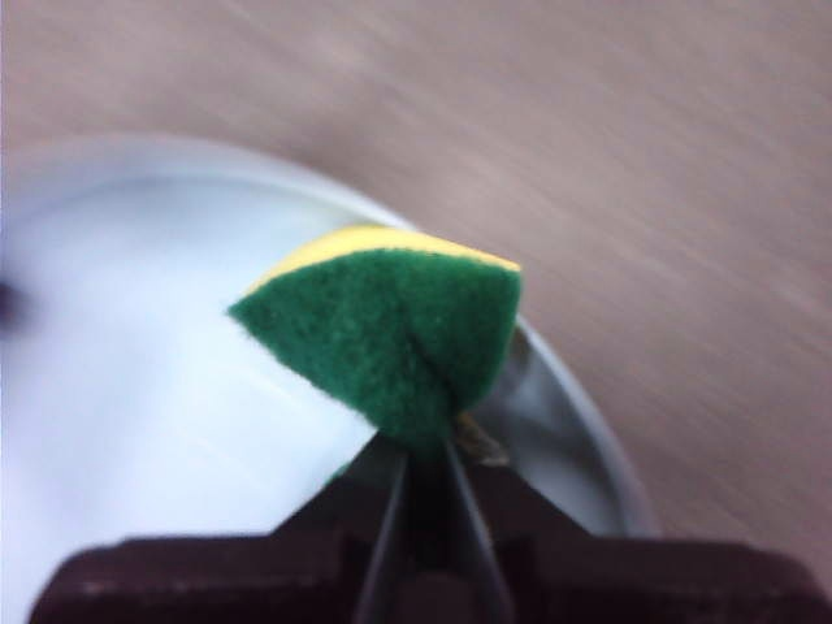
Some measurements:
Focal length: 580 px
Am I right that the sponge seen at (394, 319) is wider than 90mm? no
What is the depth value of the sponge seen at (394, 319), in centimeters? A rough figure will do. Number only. 10
